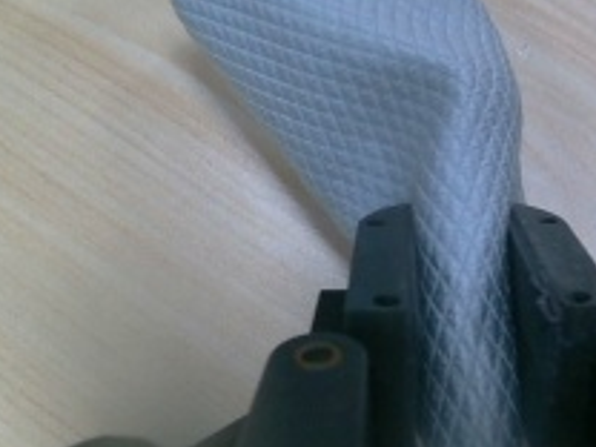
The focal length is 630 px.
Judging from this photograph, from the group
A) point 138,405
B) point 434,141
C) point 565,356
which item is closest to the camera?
point 565,356

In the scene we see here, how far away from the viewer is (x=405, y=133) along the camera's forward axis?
0.100 m

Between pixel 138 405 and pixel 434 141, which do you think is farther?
pixel 138 405

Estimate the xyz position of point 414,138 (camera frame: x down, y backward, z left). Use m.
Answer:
(-0.014, -0.099, -0.019)

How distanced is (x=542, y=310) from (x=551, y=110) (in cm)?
7.6

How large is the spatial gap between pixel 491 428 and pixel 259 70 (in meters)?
0.073

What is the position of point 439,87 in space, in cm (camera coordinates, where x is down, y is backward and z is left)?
(-2.1, -9.6, -2.2)

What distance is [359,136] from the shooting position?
0.106 meters

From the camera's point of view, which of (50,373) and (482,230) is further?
(50,373)

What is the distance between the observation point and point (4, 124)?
0.147m

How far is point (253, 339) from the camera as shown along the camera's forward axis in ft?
0.430

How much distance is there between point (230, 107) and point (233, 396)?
62mm

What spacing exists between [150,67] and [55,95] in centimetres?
2.1

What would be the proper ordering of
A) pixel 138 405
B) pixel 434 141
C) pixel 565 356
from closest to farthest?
pixel 565 356, pixel 434 141, pixel 138 405

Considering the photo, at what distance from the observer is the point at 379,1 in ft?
0.359

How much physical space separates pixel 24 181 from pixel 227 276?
0.048 m

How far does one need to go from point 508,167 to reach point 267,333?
2.44 inches

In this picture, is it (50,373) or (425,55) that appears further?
(50,373)

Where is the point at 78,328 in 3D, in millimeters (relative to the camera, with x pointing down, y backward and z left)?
(21, -136, 44)

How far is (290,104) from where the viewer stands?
11.3cm

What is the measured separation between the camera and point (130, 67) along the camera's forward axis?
0.482 ft

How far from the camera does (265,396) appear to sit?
0.063 metres

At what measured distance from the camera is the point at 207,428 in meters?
0.129
